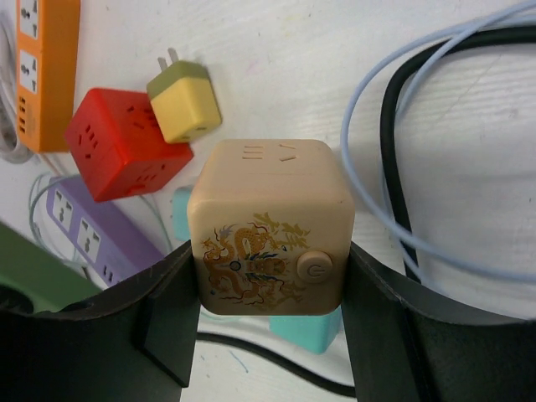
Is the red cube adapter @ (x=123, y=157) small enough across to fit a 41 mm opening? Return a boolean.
False
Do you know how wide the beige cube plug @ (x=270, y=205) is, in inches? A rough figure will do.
2
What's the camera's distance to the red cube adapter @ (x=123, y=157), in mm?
209
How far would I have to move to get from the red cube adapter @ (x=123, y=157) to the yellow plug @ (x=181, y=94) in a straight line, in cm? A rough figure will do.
6
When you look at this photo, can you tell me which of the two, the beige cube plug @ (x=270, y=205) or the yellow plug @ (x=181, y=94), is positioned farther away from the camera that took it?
yellow plug
